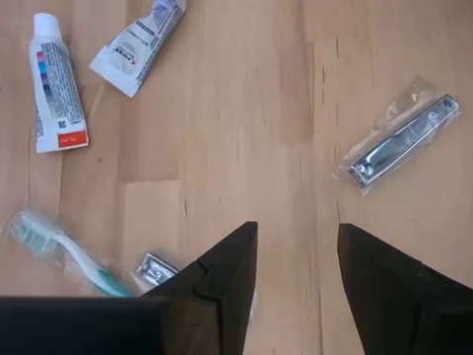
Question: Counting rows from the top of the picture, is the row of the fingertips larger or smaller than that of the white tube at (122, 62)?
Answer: The row number is larger for the fingertips.

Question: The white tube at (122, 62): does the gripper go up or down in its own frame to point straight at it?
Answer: To aim directly at the white tube at (122, 62), the end effector must shift, in its own frame, up.

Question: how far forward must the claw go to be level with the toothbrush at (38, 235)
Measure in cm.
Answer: The gripper's remaining advance to be level with the toothbrush at (38, 235) is 9.2 centimeters.

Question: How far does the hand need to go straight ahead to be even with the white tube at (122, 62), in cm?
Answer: The white tube at (122, 62) lies ahead of the gripper tips, along the gripper axis, by 14.7 centimeters.

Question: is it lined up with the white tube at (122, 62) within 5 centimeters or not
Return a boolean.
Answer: False

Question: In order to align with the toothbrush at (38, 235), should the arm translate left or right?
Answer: Relative to my fingers, the toothbrush at (38, 235) is on my left.

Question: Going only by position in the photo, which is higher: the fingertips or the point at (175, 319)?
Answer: In the photo, the fingertips appear higher than the point at (175, 319).

